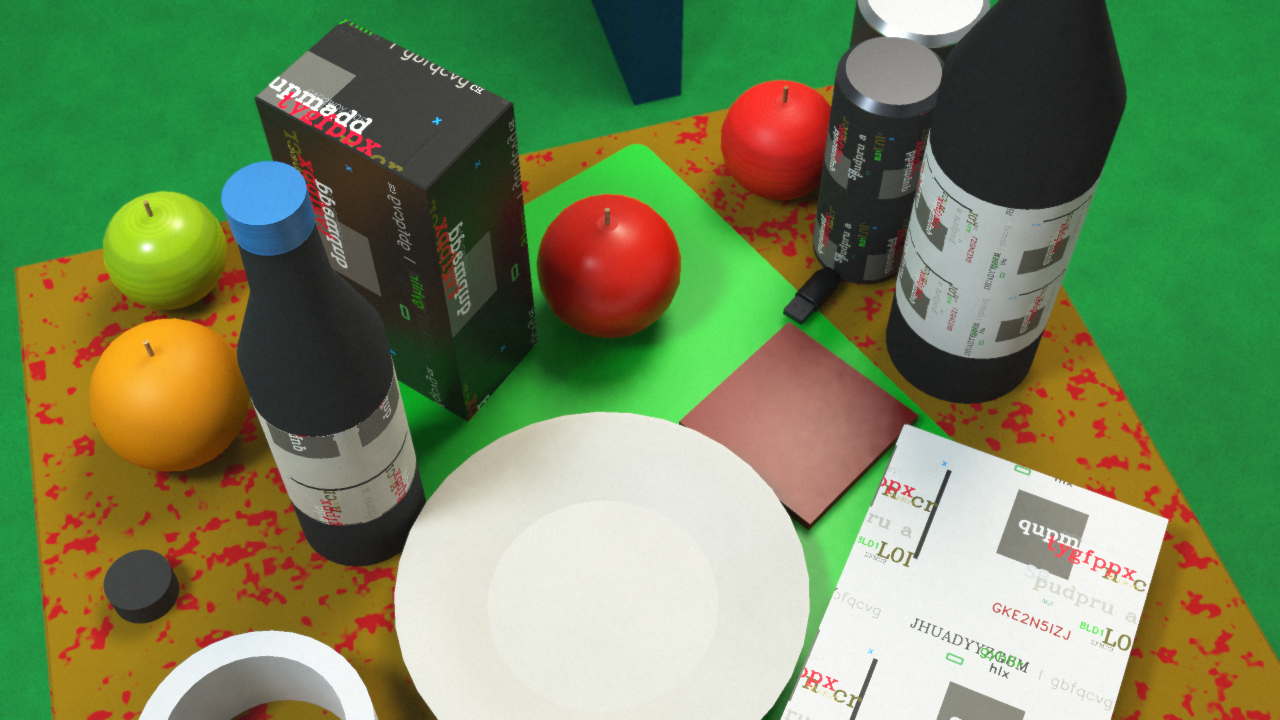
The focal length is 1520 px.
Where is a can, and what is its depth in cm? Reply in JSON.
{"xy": [874, 156], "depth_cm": 72.5}
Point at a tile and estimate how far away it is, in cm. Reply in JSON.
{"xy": [802, 422], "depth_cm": 75.1}
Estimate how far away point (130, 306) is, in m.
0.804
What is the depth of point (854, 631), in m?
0.671
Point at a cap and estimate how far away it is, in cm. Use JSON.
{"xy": [141, 586], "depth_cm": 69.5}
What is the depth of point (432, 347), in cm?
72.1
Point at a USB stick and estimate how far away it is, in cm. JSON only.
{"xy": [812, 295], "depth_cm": 79.1}
